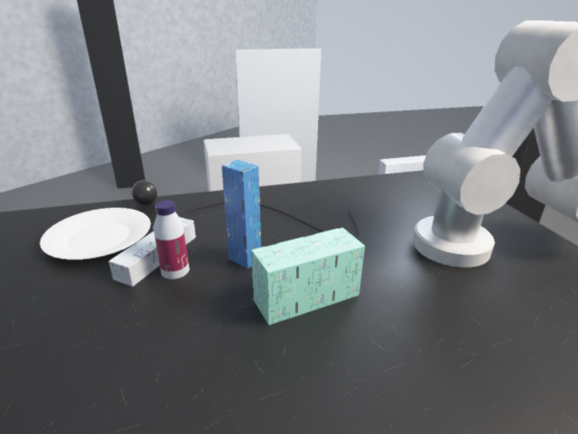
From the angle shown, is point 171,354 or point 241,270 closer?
point 171,354

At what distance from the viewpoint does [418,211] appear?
90.2 centimetres

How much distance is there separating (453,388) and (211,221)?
55.8cm

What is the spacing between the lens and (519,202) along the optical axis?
6.573 feet

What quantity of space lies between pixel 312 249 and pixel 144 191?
484 millimetres

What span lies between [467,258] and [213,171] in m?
1.497

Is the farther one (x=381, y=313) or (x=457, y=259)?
(x=457, y=259)

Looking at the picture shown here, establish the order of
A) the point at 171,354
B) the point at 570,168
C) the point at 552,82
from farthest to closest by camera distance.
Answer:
the point at 570,168, the point at 552,82, the point at 171,354

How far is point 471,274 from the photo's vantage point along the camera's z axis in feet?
2.261

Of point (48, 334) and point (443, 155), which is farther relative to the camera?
point (443, 155)

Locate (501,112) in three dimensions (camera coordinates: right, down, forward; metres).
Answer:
(0.340, -0.167, 0.626)

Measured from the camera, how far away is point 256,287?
59.6cm

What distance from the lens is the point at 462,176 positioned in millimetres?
628

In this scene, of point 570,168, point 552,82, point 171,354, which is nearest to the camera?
point 171,354

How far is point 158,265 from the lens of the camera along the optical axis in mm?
700

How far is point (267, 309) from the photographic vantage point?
1.849 ft

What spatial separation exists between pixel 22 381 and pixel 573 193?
2.844ft

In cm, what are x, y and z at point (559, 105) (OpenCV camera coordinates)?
(42.8, -17.6, 61.9)

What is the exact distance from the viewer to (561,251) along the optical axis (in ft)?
2.481

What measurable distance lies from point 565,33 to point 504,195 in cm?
24.8

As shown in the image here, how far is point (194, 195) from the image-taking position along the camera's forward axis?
3.164 feet

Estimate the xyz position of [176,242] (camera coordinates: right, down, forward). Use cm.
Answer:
(-18.5, 4.2, 64.2)

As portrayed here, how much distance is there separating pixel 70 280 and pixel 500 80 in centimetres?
81.5
